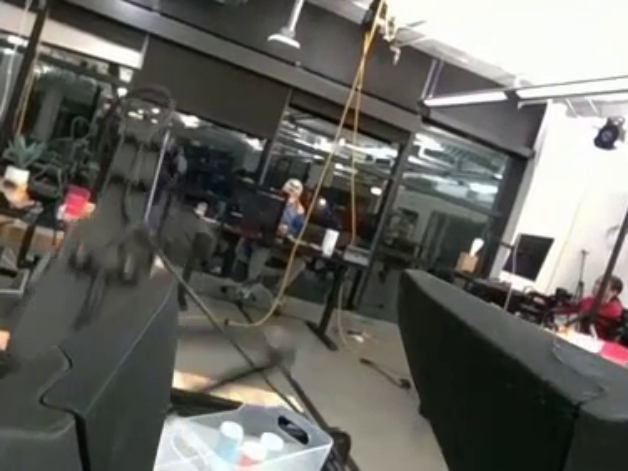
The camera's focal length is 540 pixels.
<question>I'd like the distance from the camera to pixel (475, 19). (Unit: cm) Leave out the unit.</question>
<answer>416.3</answer>
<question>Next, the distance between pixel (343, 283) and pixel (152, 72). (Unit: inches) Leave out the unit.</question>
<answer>97.8</answer>
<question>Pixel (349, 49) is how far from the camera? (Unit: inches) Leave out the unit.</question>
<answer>191.3</answer>
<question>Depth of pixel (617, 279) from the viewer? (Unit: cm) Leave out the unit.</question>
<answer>418.5</answer>
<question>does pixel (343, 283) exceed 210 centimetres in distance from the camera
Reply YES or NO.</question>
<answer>YES</answer>
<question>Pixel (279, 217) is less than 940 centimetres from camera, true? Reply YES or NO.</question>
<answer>YES</answer>
